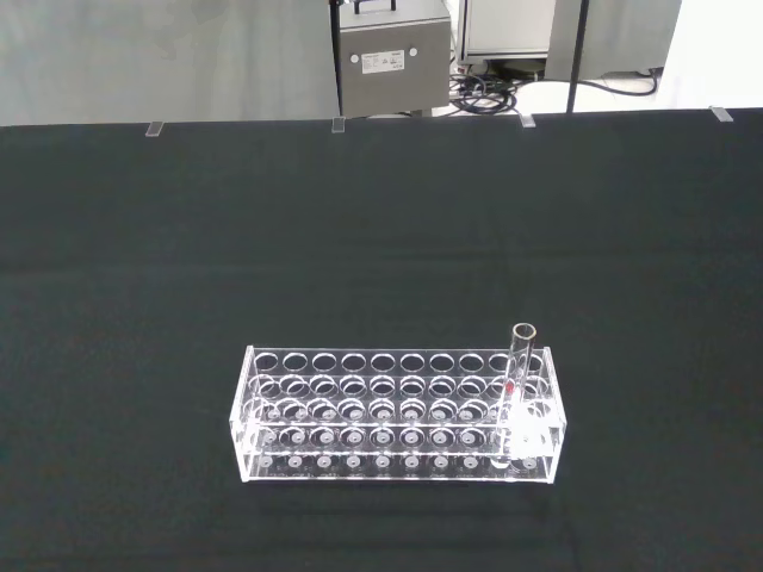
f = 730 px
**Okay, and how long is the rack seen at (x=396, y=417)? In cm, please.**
25 centimeters

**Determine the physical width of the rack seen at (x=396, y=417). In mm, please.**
104 millimeters

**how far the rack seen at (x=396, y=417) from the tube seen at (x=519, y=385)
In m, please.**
0.10 meters

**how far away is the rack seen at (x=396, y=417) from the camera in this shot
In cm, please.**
57 centimeters

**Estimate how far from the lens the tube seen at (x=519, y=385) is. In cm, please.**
53 centimeters

